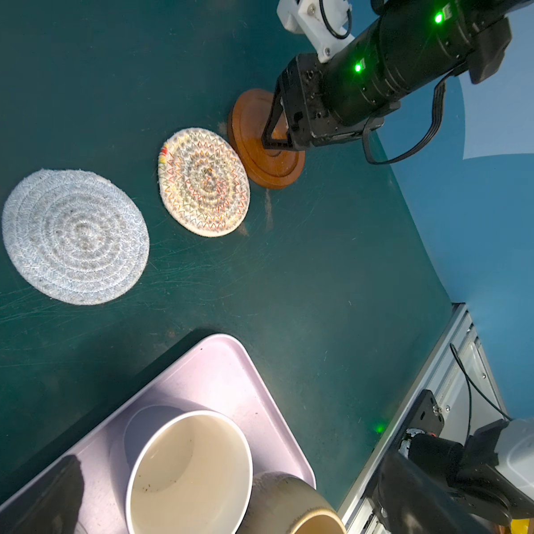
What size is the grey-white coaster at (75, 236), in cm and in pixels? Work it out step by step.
Real span ≈ 10.4 cm
Edge pixels: (75, 170), (75, 304)
Apparent span = 304 - 170 = 134 px
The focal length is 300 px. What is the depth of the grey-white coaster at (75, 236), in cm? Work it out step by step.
Depth = focal length · real span / apparent span = 300 · 10.4 / 134 = 23.3 cm
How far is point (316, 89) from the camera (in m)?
0.267
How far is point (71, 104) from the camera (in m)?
0.254
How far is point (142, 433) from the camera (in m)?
0.197
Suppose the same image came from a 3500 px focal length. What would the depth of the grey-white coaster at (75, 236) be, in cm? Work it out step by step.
Depth = focal length · real span / apparent span = 3500 · 10.4 / 134 = 271.6 cm
